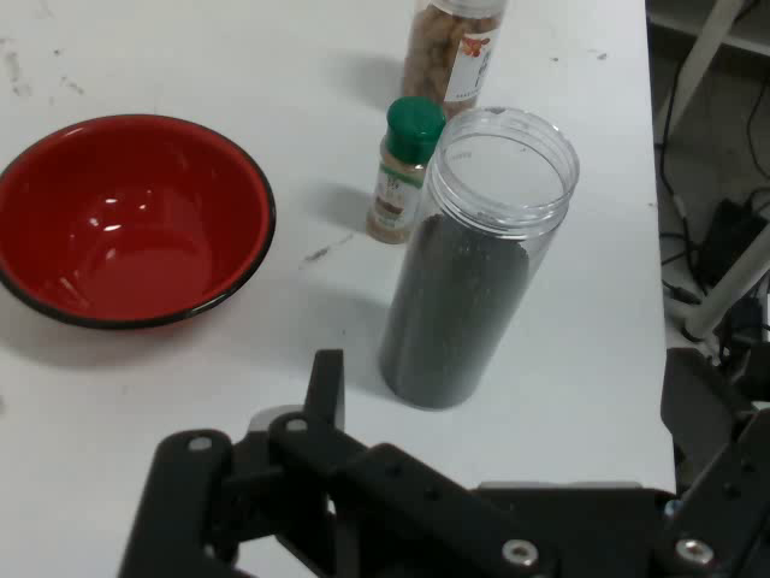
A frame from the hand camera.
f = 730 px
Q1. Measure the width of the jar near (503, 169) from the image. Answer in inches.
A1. roughly 2.3 in

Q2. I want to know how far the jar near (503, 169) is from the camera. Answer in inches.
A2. Maybe 12.0 in.

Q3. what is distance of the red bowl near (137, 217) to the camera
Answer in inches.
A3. Estimated at 18.7 in.

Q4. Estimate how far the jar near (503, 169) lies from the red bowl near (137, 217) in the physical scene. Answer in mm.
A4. Roughly 269 mm in a straight line.

